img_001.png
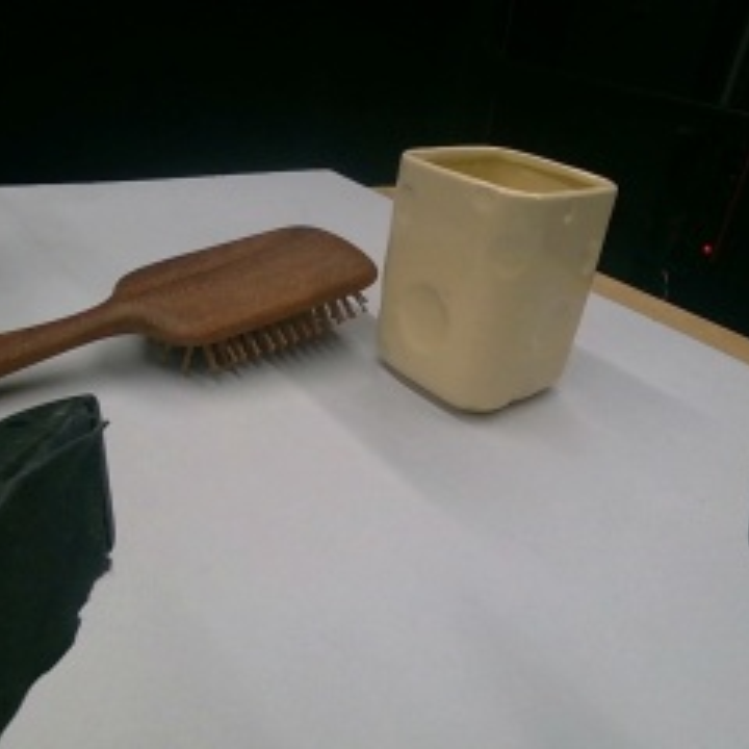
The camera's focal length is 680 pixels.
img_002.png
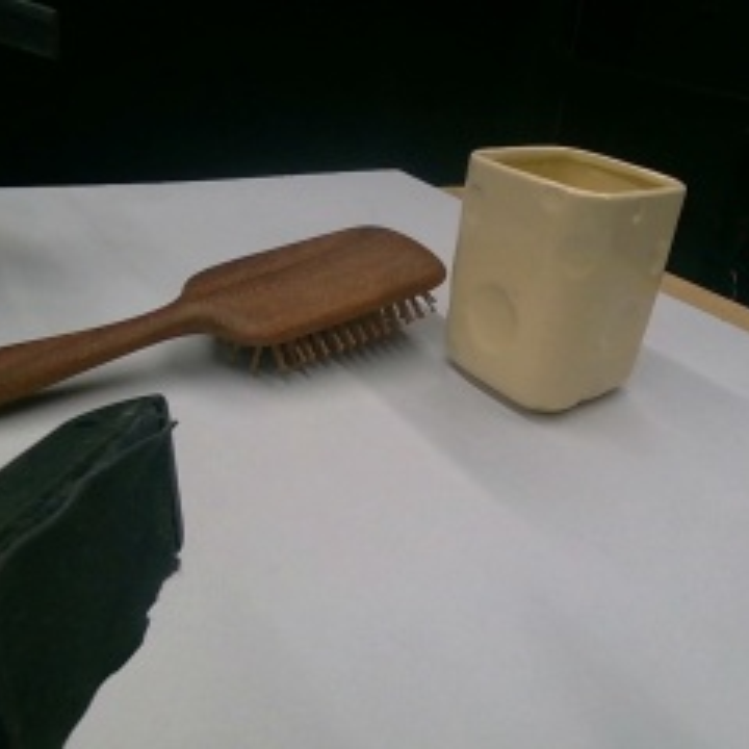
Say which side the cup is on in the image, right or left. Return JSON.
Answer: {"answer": "right"}
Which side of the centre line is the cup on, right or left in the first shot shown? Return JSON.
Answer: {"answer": "right"}
